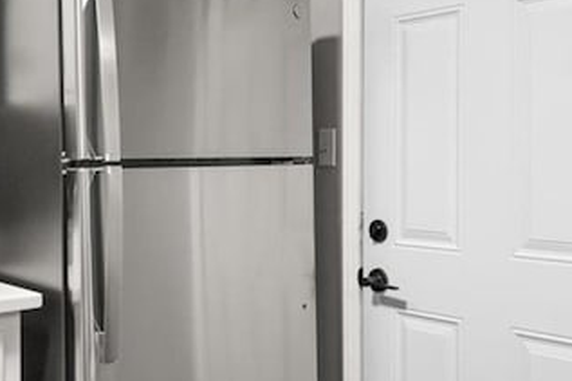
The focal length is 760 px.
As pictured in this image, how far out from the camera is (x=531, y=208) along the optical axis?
74.6 inches

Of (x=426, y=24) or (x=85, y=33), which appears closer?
(x=85, y=33)

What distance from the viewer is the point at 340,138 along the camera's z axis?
2.34 m

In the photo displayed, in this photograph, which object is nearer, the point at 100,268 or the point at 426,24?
the point at 100,268

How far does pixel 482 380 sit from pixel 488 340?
0.36ft

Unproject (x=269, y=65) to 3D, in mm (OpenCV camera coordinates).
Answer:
(-46, -344, 2113)

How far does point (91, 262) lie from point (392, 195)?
889mm

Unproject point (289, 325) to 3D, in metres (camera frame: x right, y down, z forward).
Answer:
(0.01, 0.39, 2.17)

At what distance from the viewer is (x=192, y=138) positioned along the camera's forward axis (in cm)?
194

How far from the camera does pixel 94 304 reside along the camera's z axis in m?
1.78

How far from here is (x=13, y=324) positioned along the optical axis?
1797mm

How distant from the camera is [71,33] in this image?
1.78 m

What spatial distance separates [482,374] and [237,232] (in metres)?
0.74

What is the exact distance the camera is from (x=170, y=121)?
1.90m

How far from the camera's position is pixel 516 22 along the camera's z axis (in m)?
1.91

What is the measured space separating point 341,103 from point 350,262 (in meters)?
0.48

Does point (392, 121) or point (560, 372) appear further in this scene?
point (392, 121)

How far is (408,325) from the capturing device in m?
2.17

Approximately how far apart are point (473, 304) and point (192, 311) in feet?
2.41

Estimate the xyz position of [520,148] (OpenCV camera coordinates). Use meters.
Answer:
(0.58, -0.10, 1.91)

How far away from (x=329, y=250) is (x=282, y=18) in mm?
729
